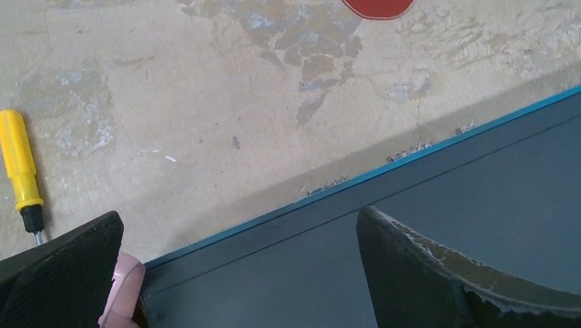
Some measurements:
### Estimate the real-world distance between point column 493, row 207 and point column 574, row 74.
Roughly 16.6 centimeters

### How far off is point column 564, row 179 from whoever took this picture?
Roughly 28.6 centimeters

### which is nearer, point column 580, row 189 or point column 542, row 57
Point column 580, row 189

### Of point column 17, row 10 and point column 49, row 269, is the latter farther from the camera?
No

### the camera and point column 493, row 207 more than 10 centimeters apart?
Yes

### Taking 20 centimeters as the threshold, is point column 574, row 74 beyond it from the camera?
Yes

